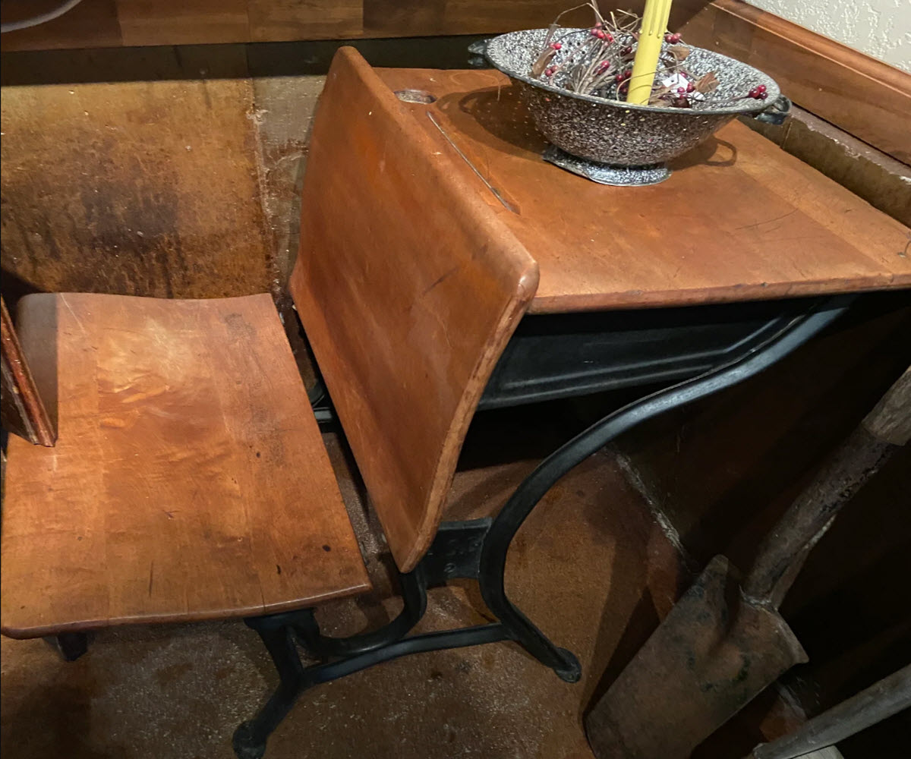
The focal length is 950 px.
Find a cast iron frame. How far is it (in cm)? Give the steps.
Location: (493, 550)
Edge pixels: (233, 741), (852, 295)
Apparent size = √((852 − 233)² + (741 − 295)²) = 763 px
Real size ≈ 80.7 cm
Distance from the camera = focal length × real size / apparent size = 950 × 80.7 / 763 = 100.5 cm
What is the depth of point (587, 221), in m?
0.823
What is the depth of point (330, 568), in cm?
83.1
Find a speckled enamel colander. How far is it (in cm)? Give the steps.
Location: (620, 122)
Edge pixels: (487, 57), (779, 122)
Apparent size = √((779 − 487)² + (122 − 57)²) = 299 px
Real size ≈ 26.6 cm
Distance from the camera = focal length × real size / apparent size = 950 × 26.6 / 299 = 84.5 cm
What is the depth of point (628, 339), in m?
0.837
